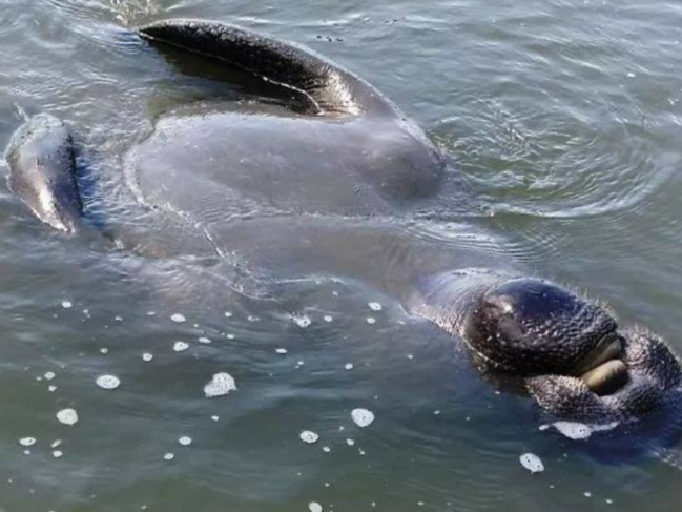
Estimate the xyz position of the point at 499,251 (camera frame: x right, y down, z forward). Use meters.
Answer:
(0.88, -0.02, 6.45)

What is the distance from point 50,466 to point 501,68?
5359 mm

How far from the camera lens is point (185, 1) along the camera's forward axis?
966 cm

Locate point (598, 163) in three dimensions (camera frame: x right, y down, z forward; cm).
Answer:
(174, -62, 782)

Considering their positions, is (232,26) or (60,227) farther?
(232,26)

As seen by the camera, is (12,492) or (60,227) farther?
(60,227)

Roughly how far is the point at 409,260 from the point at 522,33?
4299 millimetres

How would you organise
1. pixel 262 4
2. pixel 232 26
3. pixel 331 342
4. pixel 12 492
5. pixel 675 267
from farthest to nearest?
pixel 262 4
pixel 232 26
pixel 675 267
pixel 331 342
pixel 12 492

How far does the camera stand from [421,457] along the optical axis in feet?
16.6

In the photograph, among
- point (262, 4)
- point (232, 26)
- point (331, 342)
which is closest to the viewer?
point (331, 342)

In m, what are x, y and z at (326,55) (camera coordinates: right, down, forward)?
(-0.11, -1.56, 9.01)

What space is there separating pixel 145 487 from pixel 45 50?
4652 millimetres

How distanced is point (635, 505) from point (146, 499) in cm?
205

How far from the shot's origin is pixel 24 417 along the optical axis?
16.8ft

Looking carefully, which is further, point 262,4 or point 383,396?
point 262,4

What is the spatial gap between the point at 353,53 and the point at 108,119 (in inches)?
93.2

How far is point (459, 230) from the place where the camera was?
6488 mm

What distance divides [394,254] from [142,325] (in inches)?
52.1

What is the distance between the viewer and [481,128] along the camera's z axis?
805cm

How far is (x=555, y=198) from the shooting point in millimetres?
7339

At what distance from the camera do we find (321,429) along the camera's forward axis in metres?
5.20

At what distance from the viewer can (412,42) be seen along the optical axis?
9.30 m

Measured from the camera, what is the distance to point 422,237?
6.18 meters
